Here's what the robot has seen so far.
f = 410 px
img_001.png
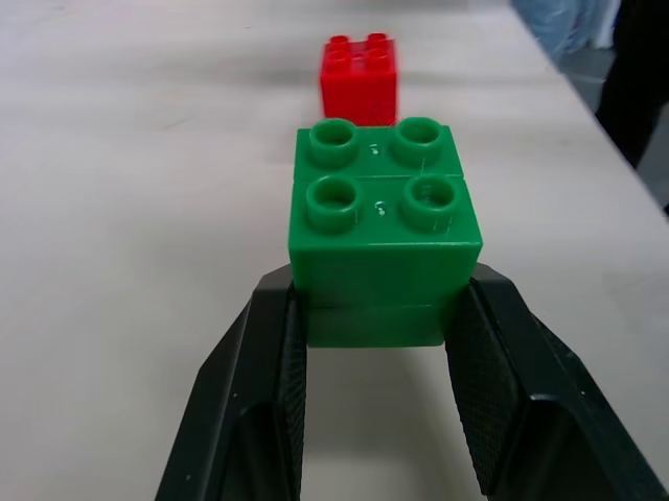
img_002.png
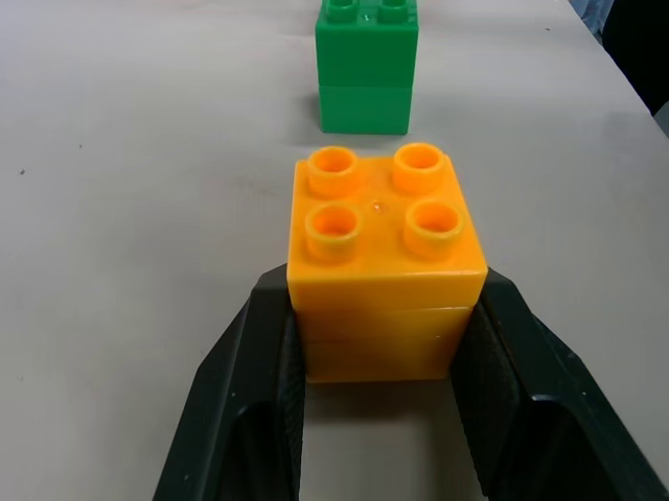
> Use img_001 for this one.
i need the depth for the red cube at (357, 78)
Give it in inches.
6.3 inches
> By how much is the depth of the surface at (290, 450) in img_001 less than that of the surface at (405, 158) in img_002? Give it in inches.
0.8 inches
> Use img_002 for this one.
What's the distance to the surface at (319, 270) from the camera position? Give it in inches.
2.7 inches
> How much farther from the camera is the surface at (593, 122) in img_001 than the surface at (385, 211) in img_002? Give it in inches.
4.5 inches
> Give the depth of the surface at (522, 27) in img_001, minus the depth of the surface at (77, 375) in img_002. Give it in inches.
6.8 inches
